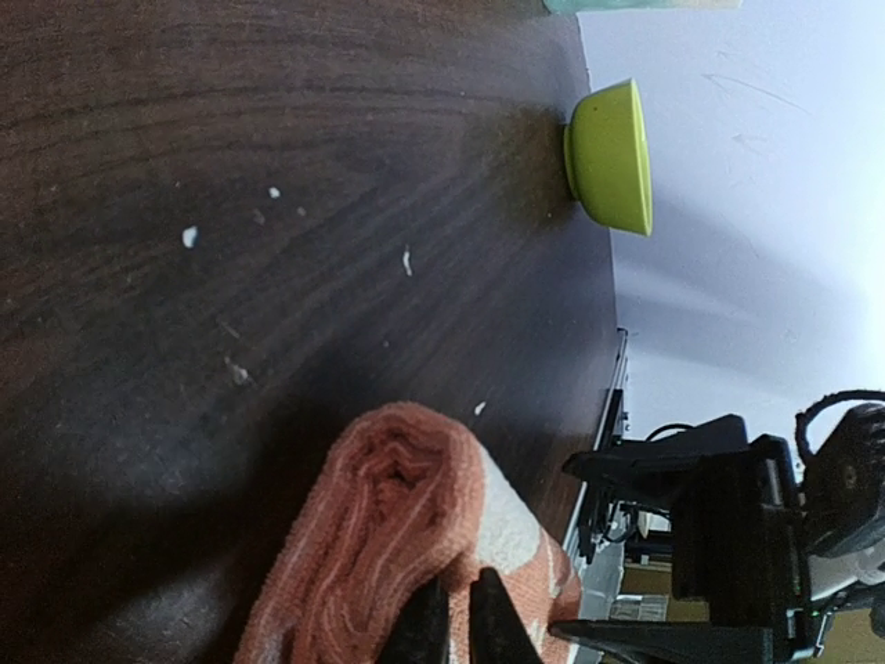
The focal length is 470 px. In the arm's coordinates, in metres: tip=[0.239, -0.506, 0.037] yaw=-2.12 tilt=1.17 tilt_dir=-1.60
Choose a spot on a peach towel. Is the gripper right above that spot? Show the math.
Peach towel: pixel (410, 504)
Spot straight below the gripper: (459, 586)
Gap right in the picture ≈ -0.013 m
Gap up in the picture ≈ 0.024 m
Picture right, in the arm's axes = (cos(yaw), sin(yaw)) = (cos(-2.12), sin(-2.12)) = (-0.522, -0.853)
Picture up, in the arm's axes = (-sin(yaw), cos(yaw)) = (0.853, -0.522)
Move = gap right · picture right + gap up · picture up = -0.013 · (-0.522, -0.853) + 0.024 · (0.853, -0.522) = (0.027, -0.001) m
Goal = tip + move = (0.239, -0.506) + (0.027, -0.001) = (0.266, -0.507) m
Distance to move = √(0.027² + (-0.001)²) = 0.027 m
Lined up (within 0.02 m)? 0.027 ≥ 0.02, so no
